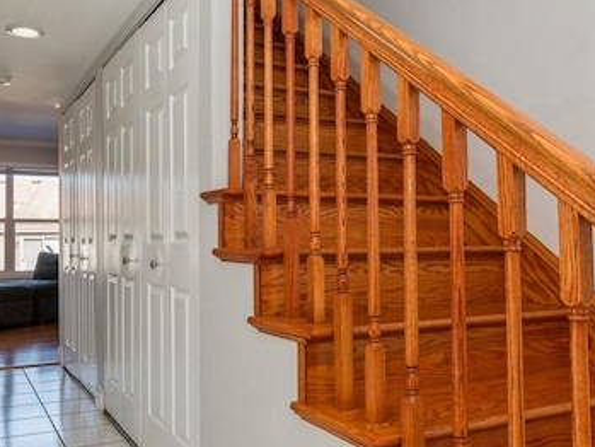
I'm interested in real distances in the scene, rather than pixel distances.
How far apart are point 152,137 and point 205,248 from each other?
796 millimetres

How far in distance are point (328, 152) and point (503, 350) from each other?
3.57ft

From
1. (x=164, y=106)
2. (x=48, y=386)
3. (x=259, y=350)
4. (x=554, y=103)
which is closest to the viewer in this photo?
(x=259, y=350)

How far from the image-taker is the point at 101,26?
3035 millimetres

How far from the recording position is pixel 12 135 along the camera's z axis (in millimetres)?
6882

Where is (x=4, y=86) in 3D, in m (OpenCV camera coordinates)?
(-2.19, -1.02, 4.22)

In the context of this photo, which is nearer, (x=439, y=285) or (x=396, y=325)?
(x=396, y=325)

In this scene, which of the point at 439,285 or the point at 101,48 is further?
the point at 101,48

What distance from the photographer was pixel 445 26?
2509 millimetres

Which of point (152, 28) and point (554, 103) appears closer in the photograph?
point (554, 103)

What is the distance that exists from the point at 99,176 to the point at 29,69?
0.95m

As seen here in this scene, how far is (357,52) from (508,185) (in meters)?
2.24

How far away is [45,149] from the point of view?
763 centimetres

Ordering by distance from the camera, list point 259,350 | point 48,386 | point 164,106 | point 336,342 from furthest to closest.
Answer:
point 48,386 > point 164,106 > point 259,350 > point 336,342

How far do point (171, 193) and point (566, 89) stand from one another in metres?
1.47

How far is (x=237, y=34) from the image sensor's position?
206cm

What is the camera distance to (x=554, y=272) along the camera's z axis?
211 cm

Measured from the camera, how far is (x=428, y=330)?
5.48 feet

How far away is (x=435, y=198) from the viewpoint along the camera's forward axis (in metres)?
2.30

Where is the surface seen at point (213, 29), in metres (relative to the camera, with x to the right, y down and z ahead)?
(-0.30, -0.67, 2.08)

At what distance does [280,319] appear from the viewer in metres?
1.65

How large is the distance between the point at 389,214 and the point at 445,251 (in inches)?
11.2

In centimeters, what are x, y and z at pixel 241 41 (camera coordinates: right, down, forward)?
(-21, -64, 211)
